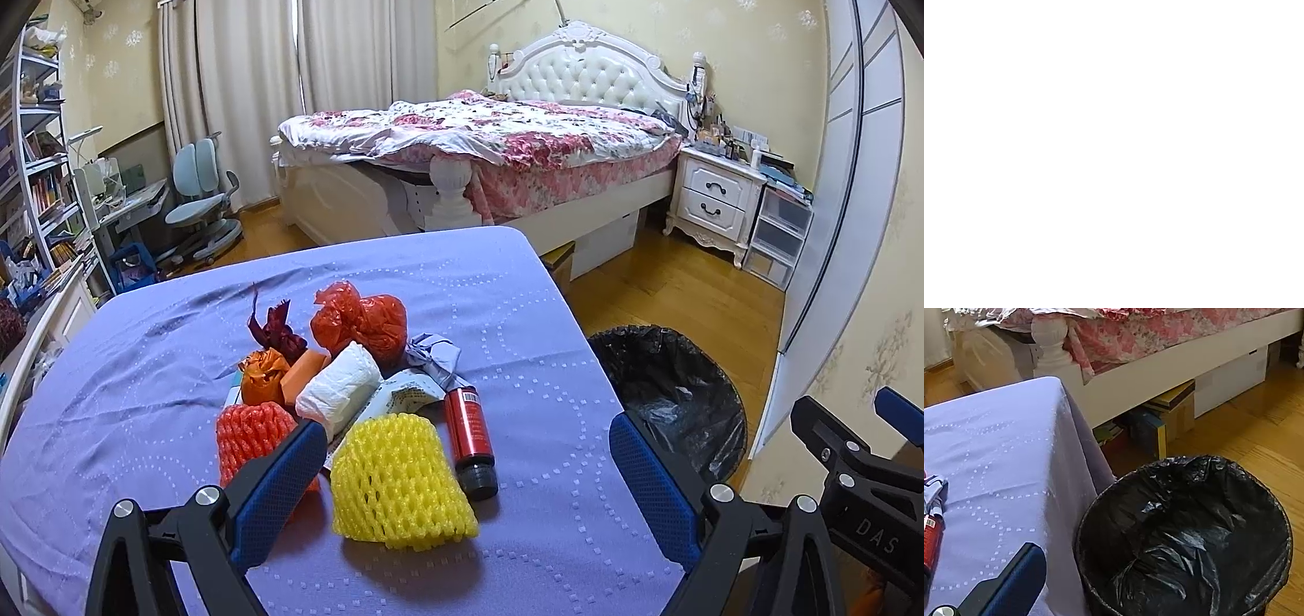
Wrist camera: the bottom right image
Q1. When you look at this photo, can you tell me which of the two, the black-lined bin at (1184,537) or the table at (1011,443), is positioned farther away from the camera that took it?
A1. The black-lined bin, it's more distant.

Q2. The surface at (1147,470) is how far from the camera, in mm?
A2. Its depth is about 473 millimeters.

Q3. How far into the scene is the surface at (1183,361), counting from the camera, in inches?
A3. About 43.9 inches from the camera.

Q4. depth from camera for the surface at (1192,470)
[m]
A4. It's about 0.451 meters away.

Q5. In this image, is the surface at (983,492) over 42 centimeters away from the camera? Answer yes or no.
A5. no

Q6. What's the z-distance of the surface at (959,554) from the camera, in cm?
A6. I'd say 23.3 centimeters.

